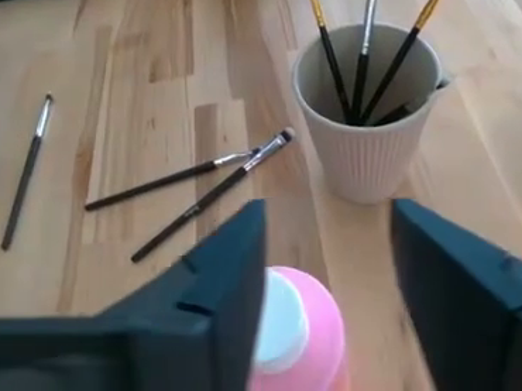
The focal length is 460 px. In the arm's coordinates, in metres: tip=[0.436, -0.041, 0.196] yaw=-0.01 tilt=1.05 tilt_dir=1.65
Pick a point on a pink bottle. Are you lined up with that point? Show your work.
Pink bottle: at (301, 343)
Where the gripper would land, going straight down: (364, 384)
Error right in the image: about -0.016 m
Error up in the image: about -0.016 m (measured parallel to the ground, though from here the point appears above the landing spot)
Image right, in the arm's axes = (cos(yaw), sin(yaw)) = (cos(-0.01), sin(-0.01)) = (1.000, -0.010)
Image up, in the arm's axes = (-sin(yaw), cos(yaw)) = (0.010, 1.000)
Move = error right * image right + error up * image up = -0.016 * (1.000, -0.010) + (-0.016) * (0.010, 1.000) = (-0.016, -0.016) m
Goal = tip + move = (0.436, -0.041) + (-0.016, -0.016) = (0.420, -0.057) m
Length of the move = sqrt((-0.016)^2 + (-0.016)^2) = 0.023 m
Lined up (within 0.02 m)? 0.023 >= 0.02, so no
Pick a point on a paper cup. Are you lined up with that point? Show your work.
Paper cup: at (366, 153)
Where the gripper would land, going straight down: (364, 384)
Error right in the image: about 0.013 m
Error up in the image: about 0.099 m
Image right, in the arm's axes = (cos(yaw), sin(yaw)) = (cos(-0.01), sin(-0.01)) = (1.000, -0.010)
Image up, in the arm's axes = (-sin(yaw), cos(yaw)) = (0.010, 1.000)
Move = error right * image right + error up * image up = 0.013 * (1.000, -0.010) + 0.099 * (0.010, 1.000) = (0.014, 0.099) m
Goal = tip + move = (0.436, -0.041) + (0.014, 0.099) = (0.450, 0.058) m
Length of the move = sqrt(0.014^2 + 0.099^2) = 0.100 m
Lined up (within 0.02 m)? 0.100 >= 0.02, so no
